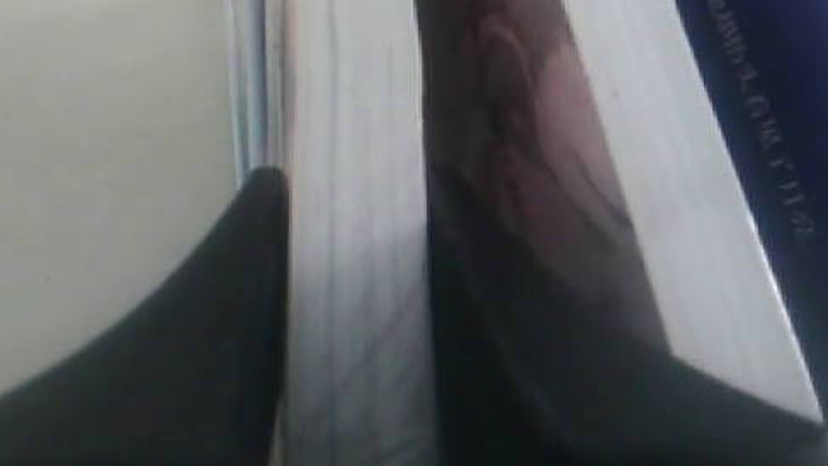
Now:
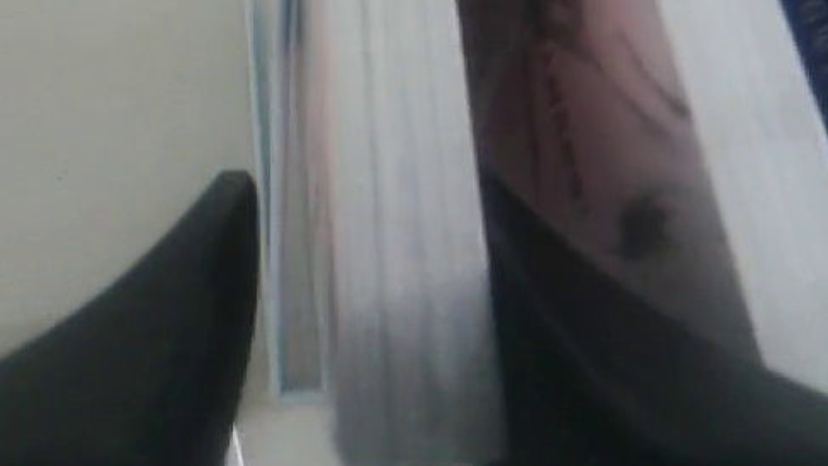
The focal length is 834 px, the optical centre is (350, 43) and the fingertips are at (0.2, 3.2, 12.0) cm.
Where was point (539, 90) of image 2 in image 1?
[502, 192]
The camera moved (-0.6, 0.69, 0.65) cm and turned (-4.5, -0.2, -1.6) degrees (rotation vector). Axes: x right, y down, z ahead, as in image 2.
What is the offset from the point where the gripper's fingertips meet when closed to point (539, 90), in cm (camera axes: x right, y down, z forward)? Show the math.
Same point in image 1: (502, 192)
Lens distortion: small
Corrected for the turn = (502, 192) rotated by (4.5, 0.2, 1.6) degrees = (500, 129)
Parallax in x = 500 - 539 = -39 px
Pixels from centre = 500 - 350 = 150 px
Depth = (focal length × move right - pixels from centre × move ahead) / parallax = (834 × (-0.6) - 150 × 0.65) / (-39) = (-500.4 - 97.5) / (-39) = -597.9 / (-39) = 15.3 cm
Right of the camera = (x - centre x) × depth / focal length = (539 - 350) × 15.3 / 834 = 3.5 cm
Down from the camera = (y - centre y) × depth / focal length = (90 - 43) × 15.3 / 834 = 0.9 cm
From the fingertips = (right, down, depth) - fingertips = (3.5, 0.9, 15.3) - (0.2, 3.2, 12.0) = (3.3, -2.3, 3.3) cm
Is that point where the fingertips would close? no
